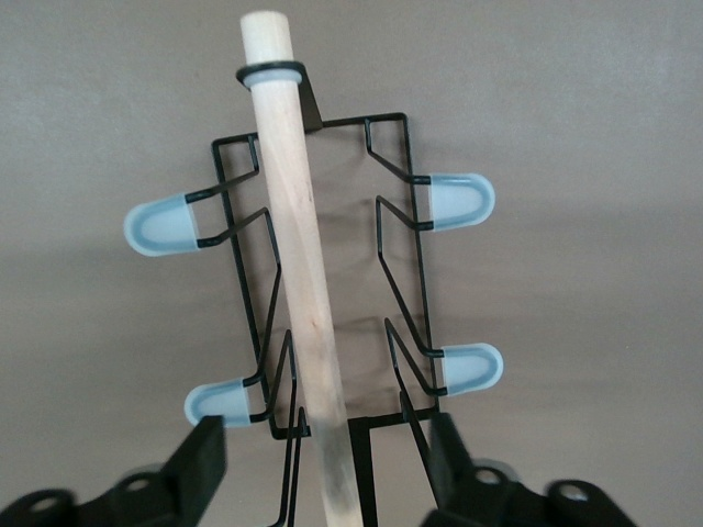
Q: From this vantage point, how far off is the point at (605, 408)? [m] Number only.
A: 0.342
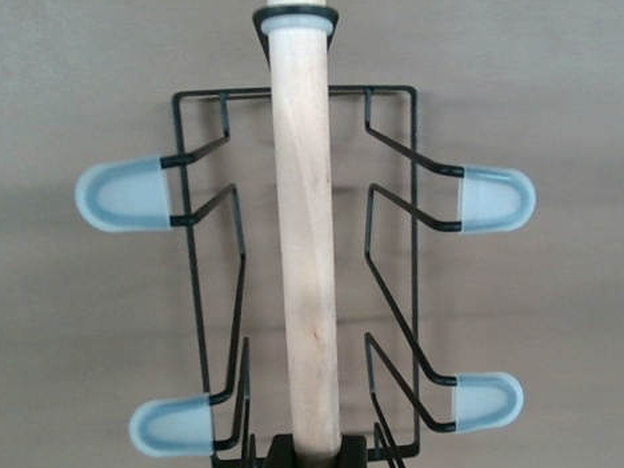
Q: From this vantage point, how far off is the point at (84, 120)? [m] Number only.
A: 0.307
